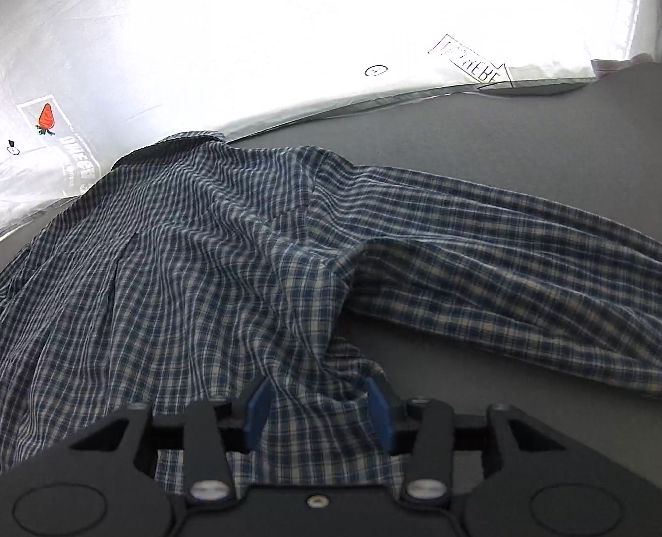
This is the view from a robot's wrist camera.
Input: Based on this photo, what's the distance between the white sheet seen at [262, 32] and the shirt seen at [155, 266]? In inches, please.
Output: roughly 10.8 inches
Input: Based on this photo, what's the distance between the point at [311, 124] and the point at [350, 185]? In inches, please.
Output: roughly 6.2 inches
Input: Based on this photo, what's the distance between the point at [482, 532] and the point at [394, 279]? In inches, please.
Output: roughly 6.2 inches
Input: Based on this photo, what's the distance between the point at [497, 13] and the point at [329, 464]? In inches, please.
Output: roughly 18.6 inches
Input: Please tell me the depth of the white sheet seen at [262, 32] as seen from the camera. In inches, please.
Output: roughly 13.3 inches
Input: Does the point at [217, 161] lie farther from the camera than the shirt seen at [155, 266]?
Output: yes
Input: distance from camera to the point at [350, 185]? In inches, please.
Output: roughly 12.2 inches
